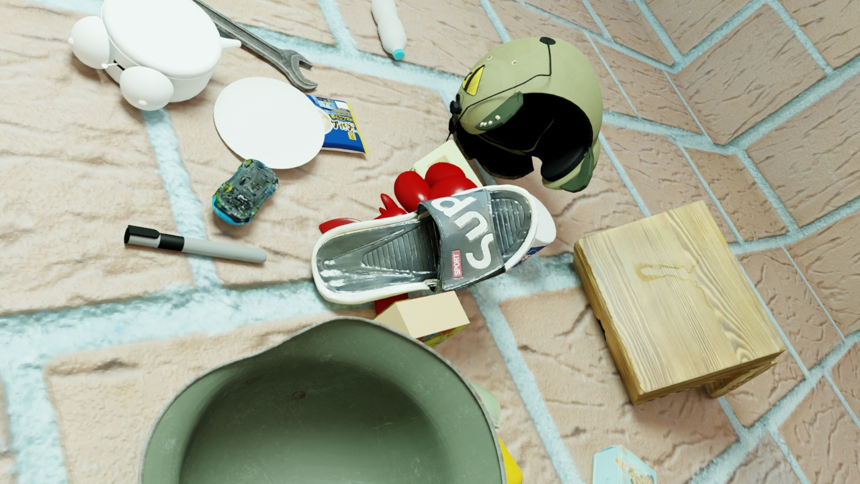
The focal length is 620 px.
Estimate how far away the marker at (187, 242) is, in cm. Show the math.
Opposite edges: (125, 234), (267, 257)
Actual span across the line of sight ≈ 14.4 cm
Span in the image = √((267 − 125)² + (257 − 234)²) = 144 px
Depth = focal length × actual span / span in the image = 620 × 14.4 / 144 = 62.0 cm
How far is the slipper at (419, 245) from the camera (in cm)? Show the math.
Opposite edges: (314, 278), (550, 215)
Actual span across the line of sight ≈ 27.0 cm
Span in the image = √((550 − 314)² + (278 − 215)²) = 244 px
Depth = focal length × actual span / span in the image = 620 × 27.0 / 244 = 68.6 cm
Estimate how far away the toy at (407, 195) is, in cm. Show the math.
Opposite edges: (458, 166), (377, 314)
Actual span across the line of sight ≈ 21.0 cm
Span in the image = √((458 − 377)² + (314 − 166)²) = 169 px
Depth = focal length × actual span / span in the image = 620 × 21.0 / 169 = 77.0 cm
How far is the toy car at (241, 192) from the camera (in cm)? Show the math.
Opposite edges: (267, 166), (222, 220)
Actual span across the line of sight ≈ 7.7 cm
Span in the image = √((267 − 222)² + (220 − 166)²) = 70 px
Depth = focal length × actual span / span in the image = 620 × 7.7 / 70 = 68.2 cm
